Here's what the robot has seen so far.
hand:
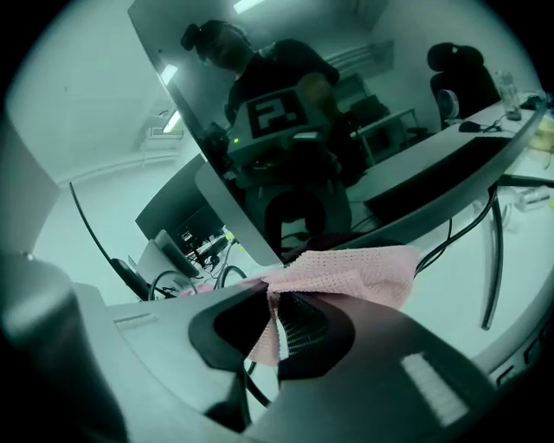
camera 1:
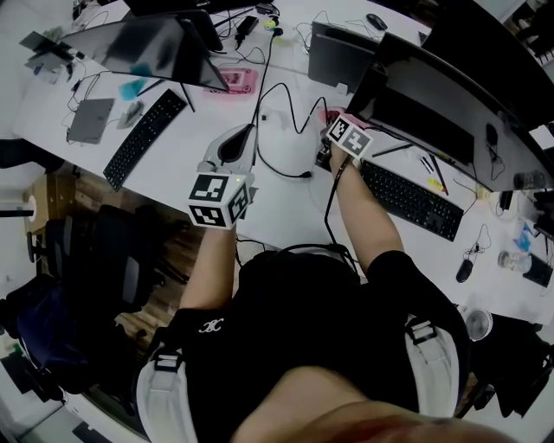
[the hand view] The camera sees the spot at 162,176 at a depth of 241.3 cm.
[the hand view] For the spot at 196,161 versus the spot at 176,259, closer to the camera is the spot at 176,259.
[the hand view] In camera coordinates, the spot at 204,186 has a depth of 21.8 cm.
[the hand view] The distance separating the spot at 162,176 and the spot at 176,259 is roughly 323.1 cm.
